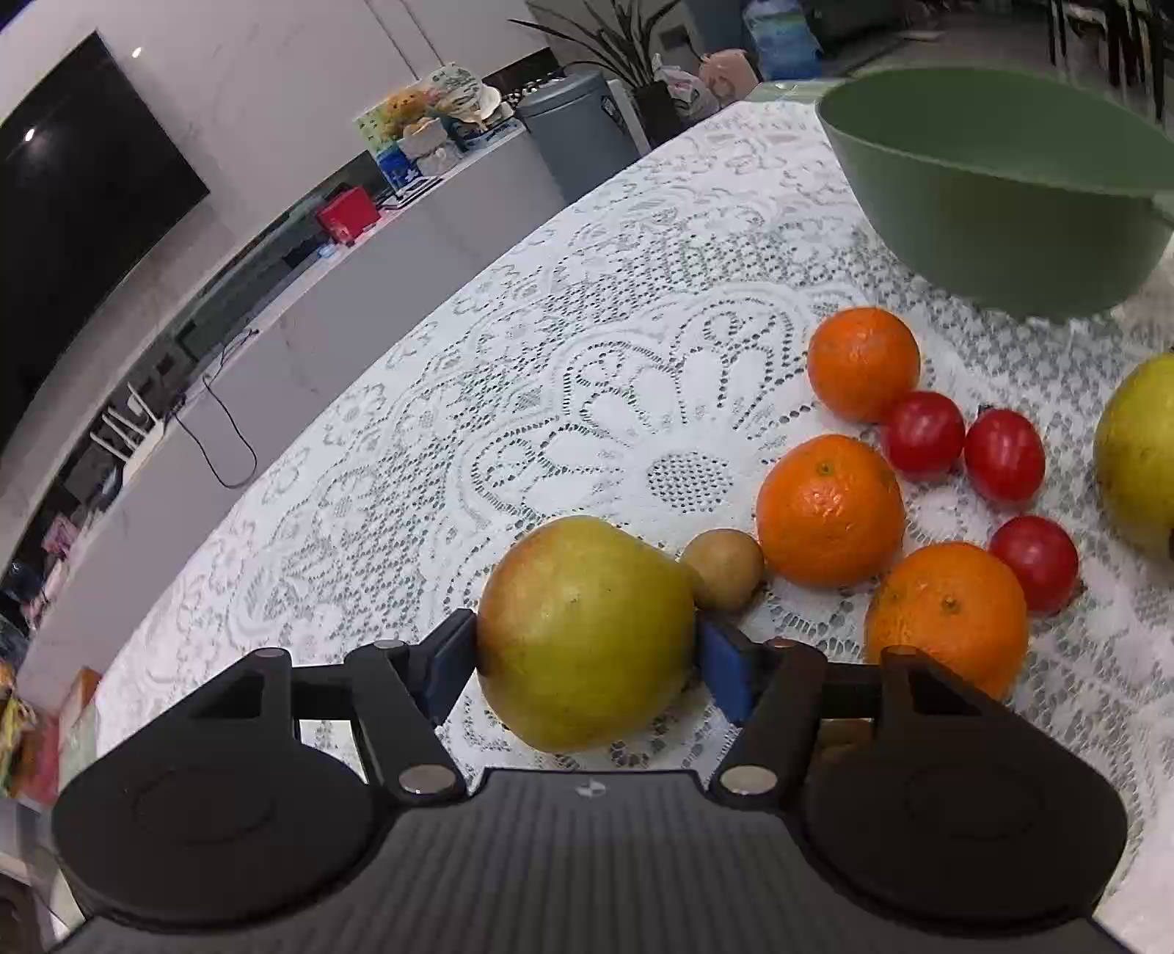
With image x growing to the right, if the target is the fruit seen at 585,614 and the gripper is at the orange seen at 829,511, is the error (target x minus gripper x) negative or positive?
negative

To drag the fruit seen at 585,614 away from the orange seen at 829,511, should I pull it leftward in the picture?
yes

